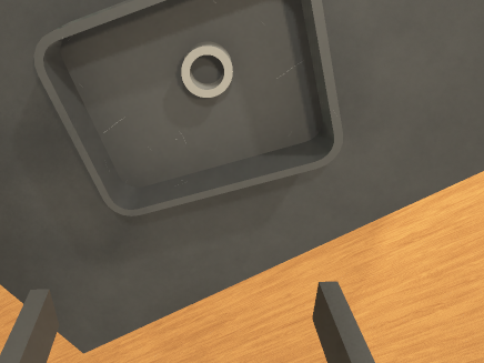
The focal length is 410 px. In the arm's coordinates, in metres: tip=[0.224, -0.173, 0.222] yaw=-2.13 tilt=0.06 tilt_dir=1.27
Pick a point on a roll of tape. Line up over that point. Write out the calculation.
Roll of tape: pixel (210, 87)
Where the gripper would land: (203, 59)
Error right in the image ~ 0.006 m
Error up in the image ~ -0.023 m
Image right, in the arm's axes = (cos(yaw), sin(yaw)) = (cos(-2.13), sin(-2.13)) = (-0.531, -0.848)
Image up, in the arm's axes = (-sin(yaw), cos(yaw)) = (0.848, -0.531)
Move = error right * image right + error up * image up = 0.006 * (-0.531, -0.848) + (-0.023) * (0.848, -0.531) = (-0.023, 0.007) m
Target = tip + move = (0.224, -0.173) + (-0.023, 0.007) = (0.201, -0.166) m
Length of the move = sqrt((-0.023)**2 + 0.007**2) = 0.024 m
Lined up already (within 0.02 m)? 0.024 >= 0.02, so no
